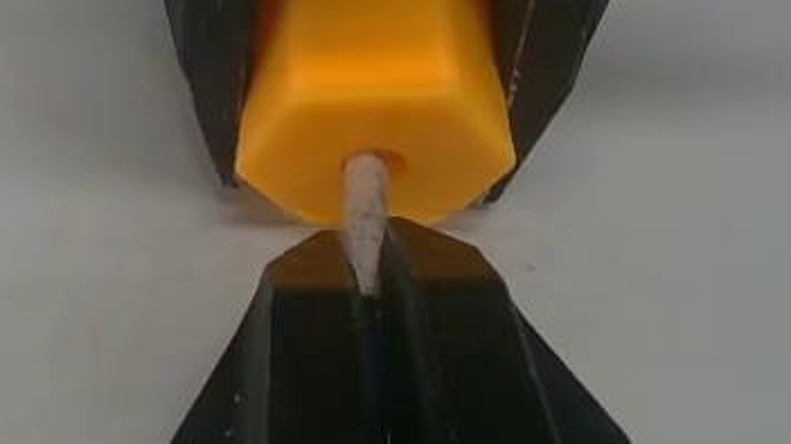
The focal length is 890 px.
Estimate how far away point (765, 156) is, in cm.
12.2
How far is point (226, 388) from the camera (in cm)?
7.1
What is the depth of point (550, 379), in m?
0.068
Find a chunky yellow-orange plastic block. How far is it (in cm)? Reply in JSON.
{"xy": [370, 55], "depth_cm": 9.4}
